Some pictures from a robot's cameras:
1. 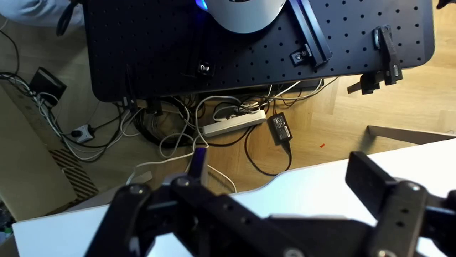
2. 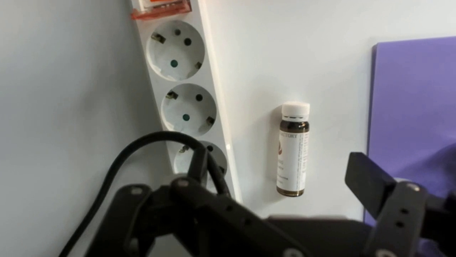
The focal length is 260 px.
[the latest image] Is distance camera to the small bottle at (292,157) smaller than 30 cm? yes
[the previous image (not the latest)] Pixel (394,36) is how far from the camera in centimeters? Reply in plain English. It's 48.2 cm away.
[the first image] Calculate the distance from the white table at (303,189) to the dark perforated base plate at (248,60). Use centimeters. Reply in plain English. That's roughly 30.0 cm.
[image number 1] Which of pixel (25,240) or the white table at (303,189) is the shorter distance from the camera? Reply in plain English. The closer one is the white table at (303,189).
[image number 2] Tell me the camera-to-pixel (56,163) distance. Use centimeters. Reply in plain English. 24.3 cm.
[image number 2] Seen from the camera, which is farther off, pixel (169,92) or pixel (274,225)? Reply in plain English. The more distant is pixel (169,92).
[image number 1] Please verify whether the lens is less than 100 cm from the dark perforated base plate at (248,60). yes
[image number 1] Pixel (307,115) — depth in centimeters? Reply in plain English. Estimated at 127.9 cm.
